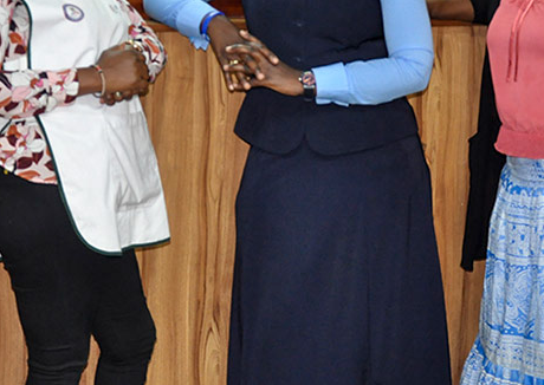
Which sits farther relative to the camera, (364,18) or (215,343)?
(215,343)

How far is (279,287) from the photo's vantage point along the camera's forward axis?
2.62m

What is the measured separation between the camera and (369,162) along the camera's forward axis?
2.56 meters

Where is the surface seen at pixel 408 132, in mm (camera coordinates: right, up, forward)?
(301, 132, 2614)

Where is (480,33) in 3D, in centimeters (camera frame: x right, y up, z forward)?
(52, 40, 296)

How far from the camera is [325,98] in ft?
7.93

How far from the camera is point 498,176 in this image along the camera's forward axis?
9.01 ft

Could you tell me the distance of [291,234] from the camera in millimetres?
2582

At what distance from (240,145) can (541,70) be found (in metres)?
0.74

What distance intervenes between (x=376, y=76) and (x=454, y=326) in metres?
0.98

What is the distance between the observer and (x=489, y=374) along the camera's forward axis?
8.82 ft

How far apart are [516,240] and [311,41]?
2.05 feet

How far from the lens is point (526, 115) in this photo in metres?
2.50

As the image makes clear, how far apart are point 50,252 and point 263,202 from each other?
0.51 meters

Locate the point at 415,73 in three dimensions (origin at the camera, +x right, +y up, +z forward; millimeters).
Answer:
(296, 245, 2438)

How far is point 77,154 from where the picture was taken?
2.28 metres

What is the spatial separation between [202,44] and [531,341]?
961 mm

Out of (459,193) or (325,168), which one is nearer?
(325,168)

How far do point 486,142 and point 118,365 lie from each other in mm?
969

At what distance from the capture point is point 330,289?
262cm
